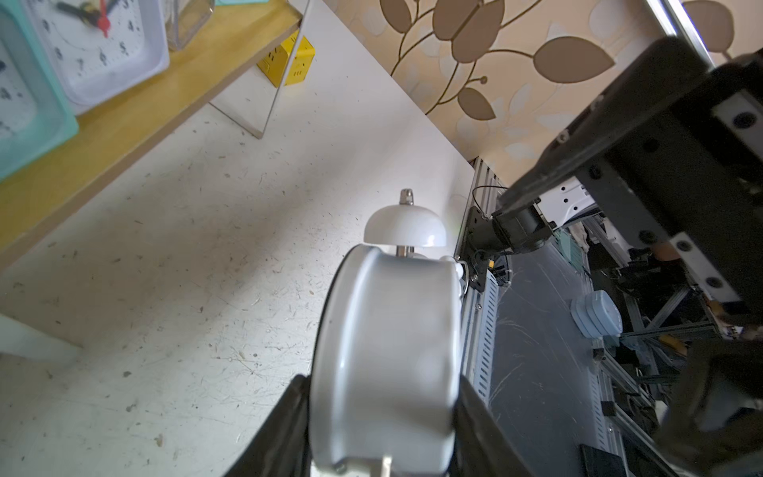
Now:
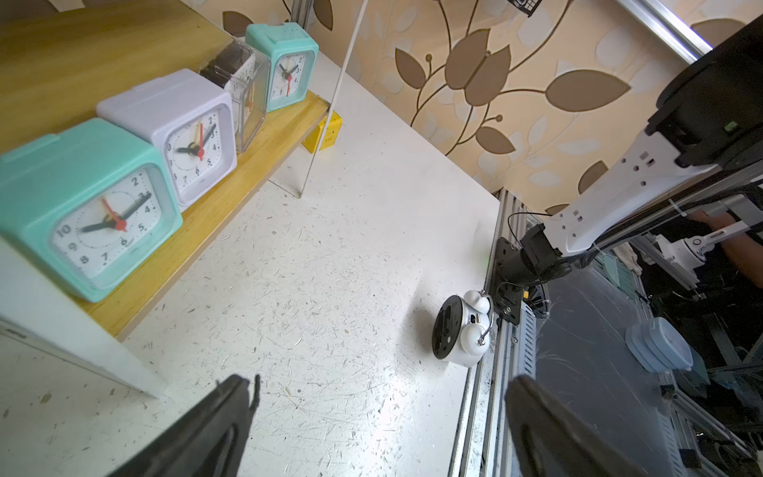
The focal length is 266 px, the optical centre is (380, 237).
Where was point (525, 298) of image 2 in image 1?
[490, 267]
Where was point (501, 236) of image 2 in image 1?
[473, 205]
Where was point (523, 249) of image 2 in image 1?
[496, 218]
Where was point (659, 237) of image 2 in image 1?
[605, 220]
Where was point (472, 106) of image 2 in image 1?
[458, 62]
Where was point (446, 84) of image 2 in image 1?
[433, 32]
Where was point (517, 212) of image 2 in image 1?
[487, 184]
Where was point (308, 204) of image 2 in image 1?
[270, 147]
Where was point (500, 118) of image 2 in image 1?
[484, 80]
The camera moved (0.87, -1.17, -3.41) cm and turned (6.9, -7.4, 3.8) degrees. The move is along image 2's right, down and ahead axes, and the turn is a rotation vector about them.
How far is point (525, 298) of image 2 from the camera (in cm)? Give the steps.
Same point in image 1: (490, 267)
Lens distortion: small
Without the rotation = (490, 267) rotated by (-6.9, 7.4, -3.8) degrees = (539, 294)
Shift in x = 539 - 525 = 14 px
Pixels from centre = 539 - 380 = 159 px
Depth = (focal length · move right - pixels from centre · move ahead) / shift = (266 · 0.87 - 159 · (-3.41)) / 14 = (231.42 - (-542.19)) / 14 = 773.61 / 14 = 55.3 cm
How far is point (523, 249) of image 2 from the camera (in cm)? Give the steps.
Same point in image 1: (496, 218)
Lens distortion: small
Without the rotation = (496, 218) rotated by (-6.9, 7.4, -3.8) degrees = (539, 241)
Shift in x = 539 - 523 = 16 px
Pixels from centre = 539 - 380 = 159 px
Depth = (focal length · move right - pixels from centre · move ahead) / shift = (266 · 0.87 - 159 · (-3.41)) / 16 = (231.42 - (-542.19)) / 16 = 773.61 / 16 = 48.4 cm
